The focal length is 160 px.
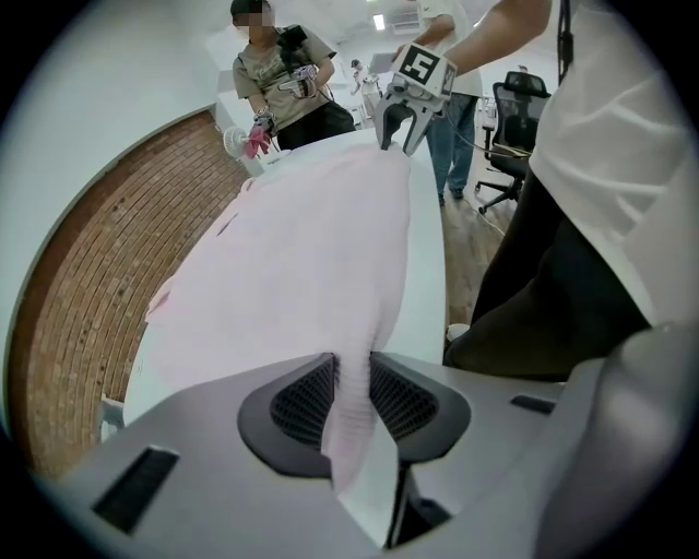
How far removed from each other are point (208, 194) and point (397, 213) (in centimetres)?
166.9

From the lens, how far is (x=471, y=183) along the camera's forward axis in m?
1.279

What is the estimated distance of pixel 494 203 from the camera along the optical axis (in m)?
0.990

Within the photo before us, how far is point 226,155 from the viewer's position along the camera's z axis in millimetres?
1149

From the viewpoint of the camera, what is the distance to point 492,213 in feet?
3.453

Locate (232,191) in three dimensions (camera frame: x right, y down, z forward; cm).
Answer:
(-113.9, -78.3, 128.9)

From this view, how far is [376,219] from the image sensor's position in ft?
0.542

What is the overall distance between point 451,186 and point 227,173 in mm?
2065

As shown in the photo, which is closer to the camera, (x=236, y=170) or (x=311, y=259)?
(x=311, y=259)

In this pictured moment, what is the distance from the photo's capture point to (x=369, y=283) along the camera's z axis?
131 mm

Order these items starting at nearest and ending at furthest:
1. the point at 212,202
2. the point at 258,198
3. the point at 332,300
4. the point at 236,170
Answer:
the point at 332,300 → the point at 258,198 → the point at 212,202 → the point at 236,170

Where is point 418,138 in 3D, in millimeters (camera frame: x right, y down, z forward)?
(121, -240, 232)

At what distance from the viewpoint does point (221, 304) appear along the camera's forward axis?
0.525 ft

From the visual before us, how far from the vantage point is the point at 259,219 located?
251 millimetres

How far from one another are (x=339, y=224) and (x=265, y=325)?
125mm

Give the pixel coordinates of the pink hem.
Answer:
(350, 405)

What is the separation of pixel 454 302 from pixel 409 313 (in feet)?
2.966
